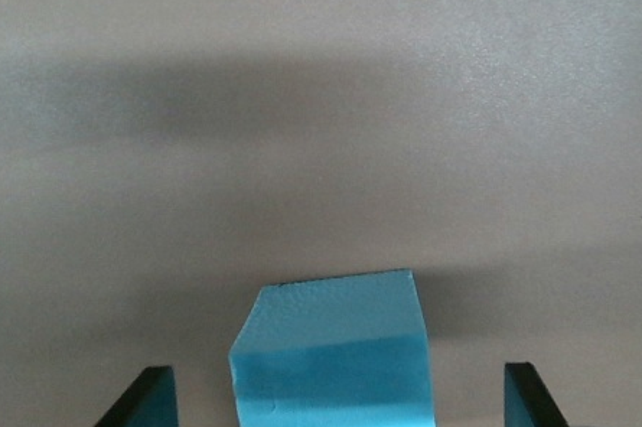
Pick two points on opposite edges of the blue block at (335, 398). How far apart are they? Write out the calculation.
Real size ≈ 5.7 cm
Endpoints: (237, 408), (429, 389)
Apparent size = √((429 - 237)² + (408 - 389)²) = 193 px
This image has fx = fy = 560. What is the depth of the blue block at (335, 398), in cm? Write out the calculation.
Distance = focal length × real size / apparent size = 560 × 5.7 / 193 = 16.5 cm
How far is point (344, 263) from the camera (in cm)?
22.0
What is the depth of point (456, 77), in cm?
20.9
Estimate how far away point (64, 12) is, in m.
0.20
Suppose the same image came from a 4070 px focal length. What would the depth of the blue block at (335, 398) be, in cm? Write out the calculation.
Distance = focal length × real size / apparent size = 4070 × 5.7 / 193 = 120.2 cm
